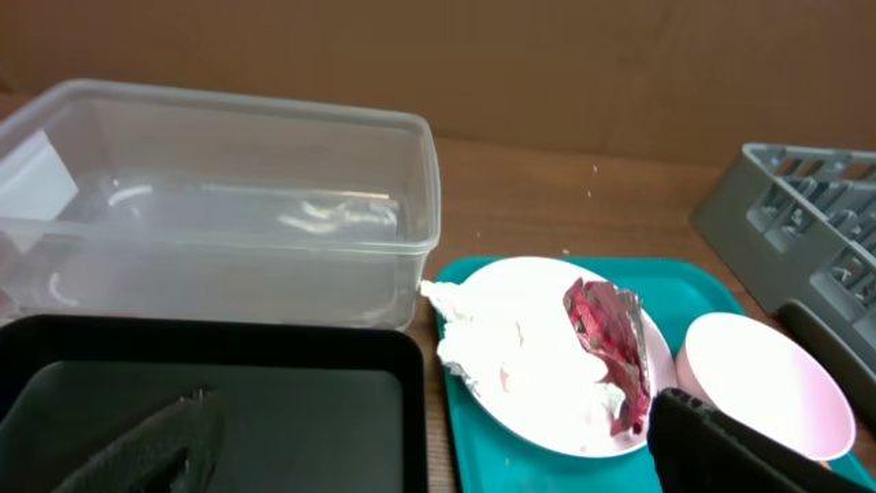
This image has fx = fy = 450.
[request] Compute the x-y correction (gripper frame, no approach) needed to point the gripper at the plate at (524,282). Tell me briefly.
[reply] Shift 8.0 cm to the right and 14.0 cm down.
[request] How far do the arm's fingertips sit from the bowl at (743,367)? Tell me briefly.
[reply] Looks like 38.4 cm.
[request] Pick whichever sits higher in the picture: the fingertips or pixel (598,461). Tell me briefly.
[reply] The fingertips are higher in the picture.
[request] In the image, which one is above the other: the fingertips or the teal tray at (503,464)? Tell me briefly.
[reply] In the image, the fingertips are above the teal tray at (503,464).
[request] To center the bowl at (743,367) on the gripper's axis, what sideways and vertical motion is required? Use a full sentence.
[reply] Move the gripper 25.7 cm to the right and 18.2 cm down.
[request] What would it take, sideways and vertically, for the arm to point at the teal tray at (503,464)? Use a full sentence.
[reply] The move is 4.4 cm to the right and 19.3 cm down.
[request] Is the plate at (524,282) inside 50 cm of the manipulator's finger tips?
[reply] yes
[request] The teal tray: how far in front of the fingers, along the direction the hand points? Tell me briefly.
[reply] It's 13.5 cm.
